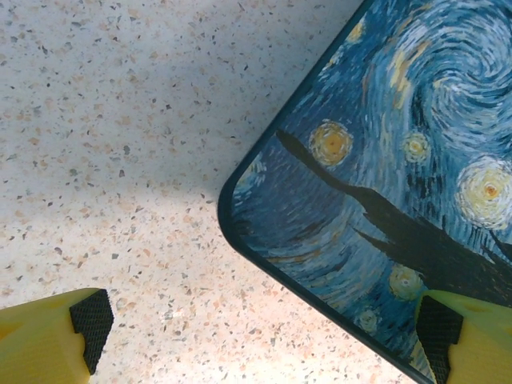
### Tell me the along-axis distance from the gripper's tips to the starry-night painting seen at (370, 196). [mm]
14 millimetres

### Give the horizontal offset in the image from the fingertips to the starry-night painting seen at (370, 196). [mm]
right: 32 millimetres

